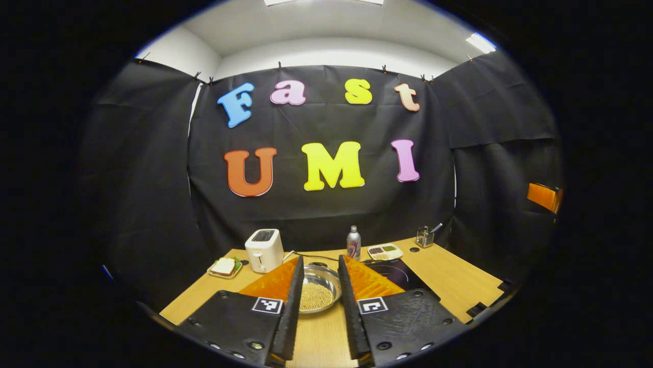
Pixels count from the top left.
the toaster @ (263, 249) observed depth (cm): 54.0
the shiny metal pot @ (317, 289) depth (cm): 45.6
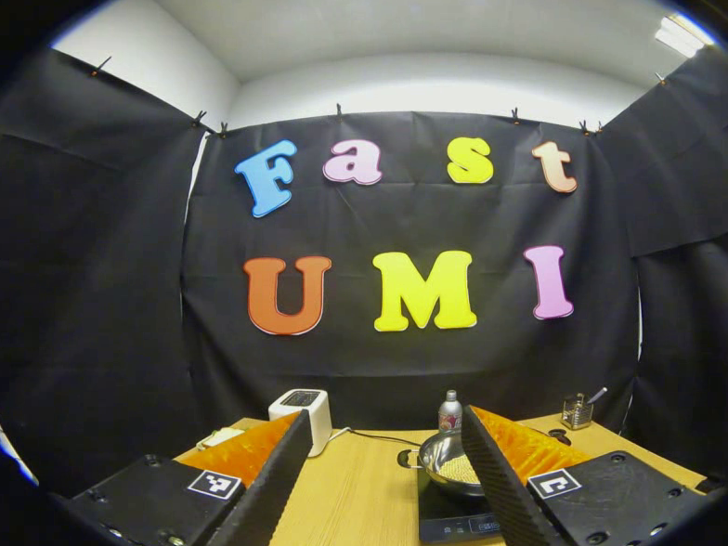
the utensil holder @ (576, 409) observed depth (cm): 56.8
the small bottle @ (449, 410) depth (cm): 63.0
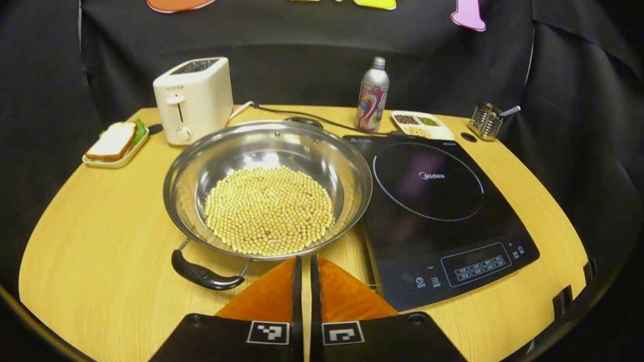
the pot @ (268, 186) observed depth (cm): 35.3
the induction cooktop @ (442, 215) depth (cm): 27.8
